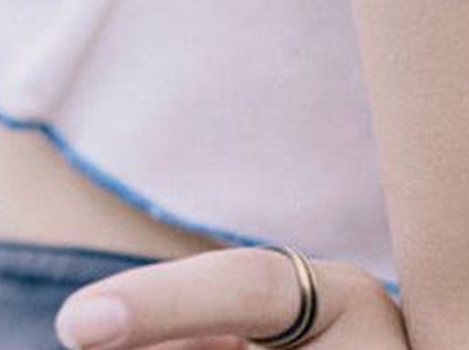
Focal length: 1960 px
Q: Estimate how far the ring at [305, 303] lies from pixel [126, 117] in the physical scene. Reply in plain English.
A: They're about 3.8 inches apart.
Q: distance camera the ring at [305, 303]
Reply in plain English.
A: Roughly 16.0 inches from the viewpoint.
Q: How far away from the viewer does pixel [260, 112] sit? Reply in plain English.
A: Around 18.8 inches.
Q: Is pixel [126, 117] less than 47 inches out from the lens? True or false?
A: true
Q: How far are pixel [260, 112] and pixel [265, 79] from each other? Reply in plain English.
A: I'd say 0.3 inches.
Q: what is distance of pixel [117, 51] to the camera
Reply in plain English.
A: Somewhere near 18.9 inches.
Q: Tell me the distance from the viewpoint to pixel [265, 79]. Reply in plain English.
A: The camera is 18.7 inches from pixel [265, 79].
